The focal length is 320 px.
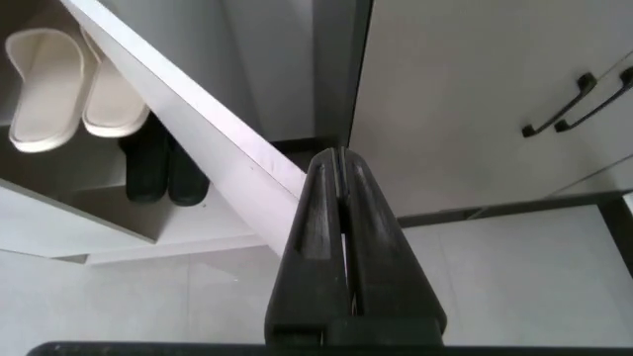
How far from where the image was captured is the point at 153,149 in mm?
620

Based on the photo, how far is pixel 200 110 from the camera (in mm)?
176

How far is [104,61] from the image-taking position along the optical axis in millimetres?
415

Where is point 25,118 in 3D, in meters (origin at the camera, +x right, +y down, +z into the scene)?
(-0.350, -0.071, 0.389)

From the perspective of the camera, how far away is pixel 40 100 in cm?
39.6

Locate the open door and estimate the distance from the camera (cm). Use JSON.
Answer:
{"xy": [198, 109], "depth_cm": 17.7}

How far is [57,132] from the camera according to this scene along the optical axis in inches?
15.00

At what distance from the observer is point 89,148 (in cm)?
64.1

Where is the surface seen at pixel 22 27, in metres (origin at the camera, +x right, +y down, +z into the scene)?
(-0.368, -0.189, 0.406)

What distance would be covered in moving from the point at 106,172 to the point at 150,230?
0.759 ft

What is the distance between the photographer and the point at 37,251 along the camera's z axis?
2.480ft

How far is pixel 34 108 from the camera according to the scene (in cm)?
39.2

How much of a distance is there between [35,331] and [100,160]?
610 mm
